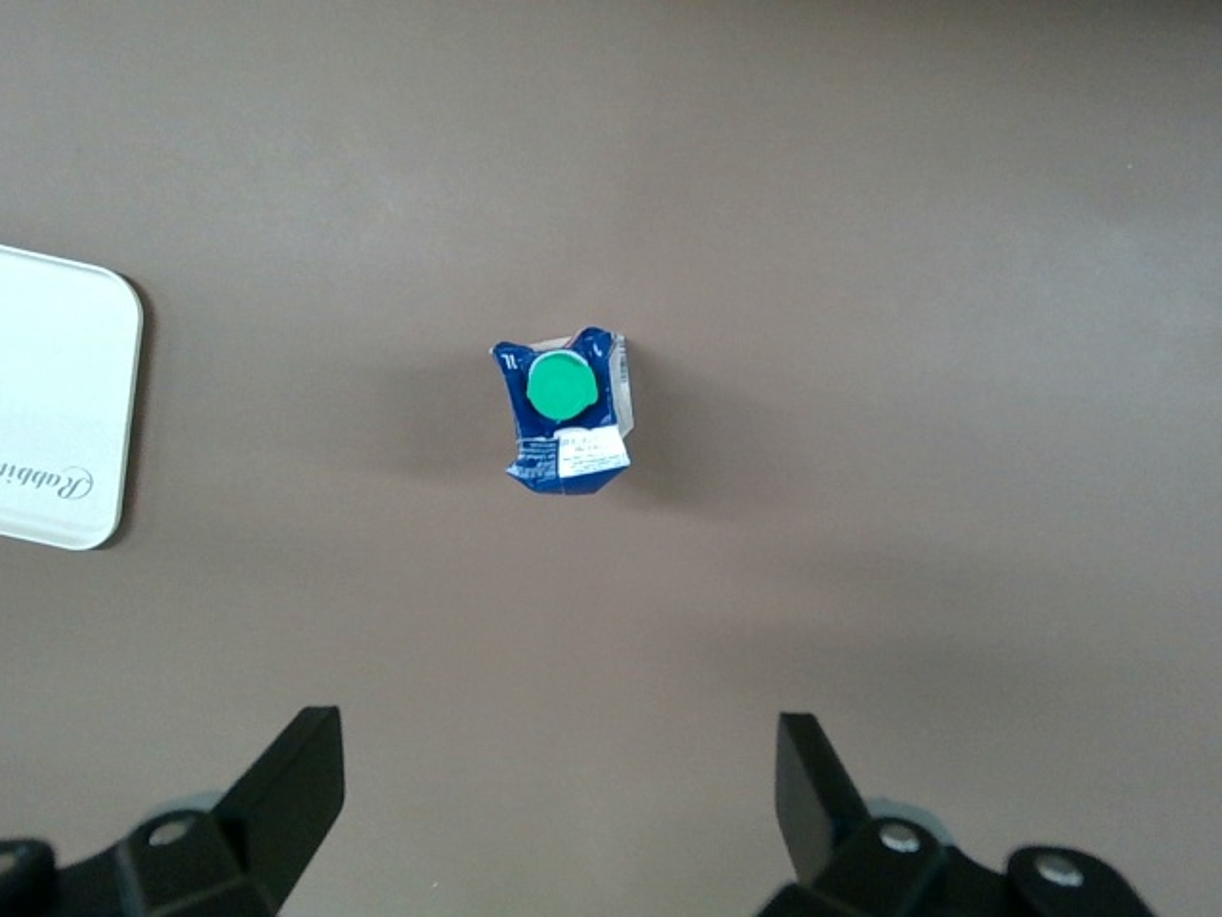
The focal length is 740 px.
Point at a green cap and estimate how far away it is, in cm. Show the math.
Location: (562, 386)
Opposite edges: (562, 350), (562, 421)
Apparent size = 421 - 350 = 71 px
Real size ≈ 3.4 cm
Distance from the camera = focal length × real size / apparent size = 740 × 3.4 / 71 = 35.4 cm
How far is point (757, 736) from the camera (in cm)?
59.2
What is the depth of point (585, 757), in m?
0.60
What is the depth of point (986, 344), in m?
0.54
